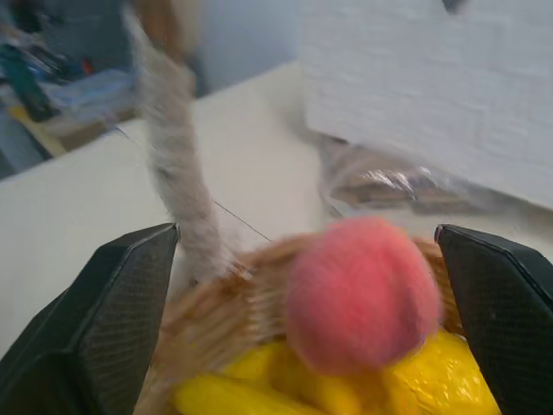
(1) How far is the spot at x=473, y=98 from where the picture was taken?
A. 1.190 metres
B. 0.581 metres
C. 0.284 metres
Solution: C
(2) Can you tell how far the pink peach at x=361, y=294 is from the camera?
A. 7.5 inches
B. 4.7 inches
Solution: B
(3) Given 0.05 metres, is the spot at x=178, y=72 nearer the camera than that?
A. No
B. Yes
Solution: A
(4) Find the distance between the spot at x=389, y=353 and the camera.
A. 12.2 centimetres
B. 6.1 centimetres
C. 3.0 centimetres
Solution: A
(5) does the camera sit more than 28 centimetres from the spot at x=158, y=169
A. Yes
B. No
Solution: B
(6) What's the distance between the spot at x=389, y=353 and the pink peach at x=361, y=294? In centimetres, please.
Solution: 2.3 centimetres.
